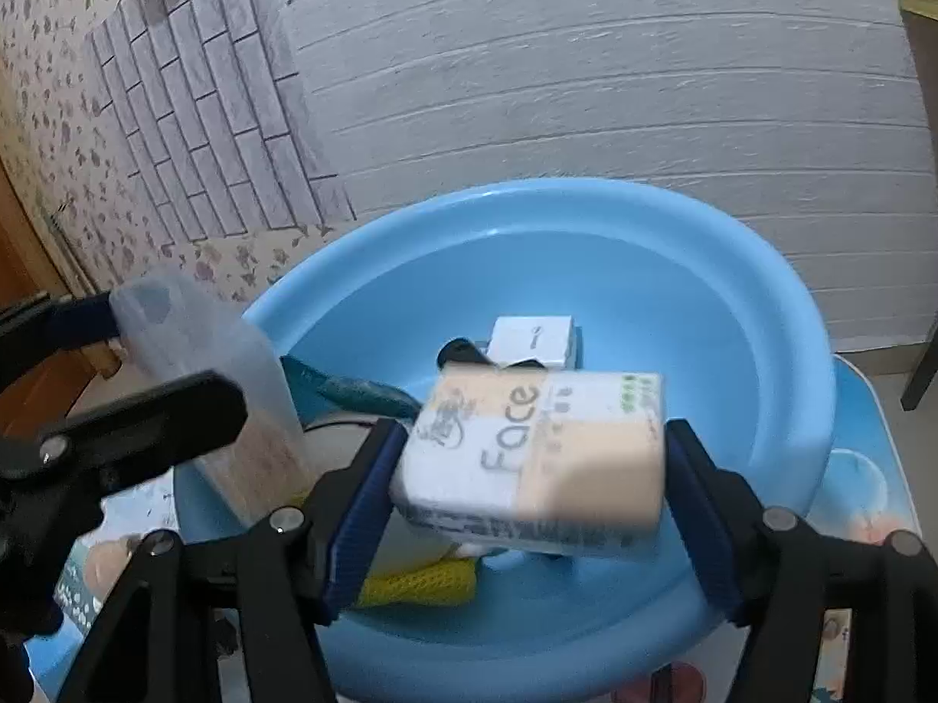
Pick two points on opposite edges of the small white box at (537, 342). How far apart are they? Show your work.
Physical size ≈ 5.1 cm
Edges: (488, 342), (580, 342)
Size in the image = 580 - 488 = 92 px
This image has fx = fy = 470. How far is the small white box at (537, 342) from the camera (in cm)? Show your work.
Depth = focal length * physical size / size in the image = 470 * 5.1 / 92 = 26.1 cm
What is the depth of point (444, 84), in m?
0.610
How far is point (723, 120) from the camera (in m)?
0.573
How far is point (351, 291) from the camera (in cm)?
25.5
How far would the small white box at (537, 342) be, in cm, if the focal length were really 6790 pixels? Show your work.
Depth = focal length * physical size / size in the image = 6790 * 5.1 / 92 = 376.4 cm
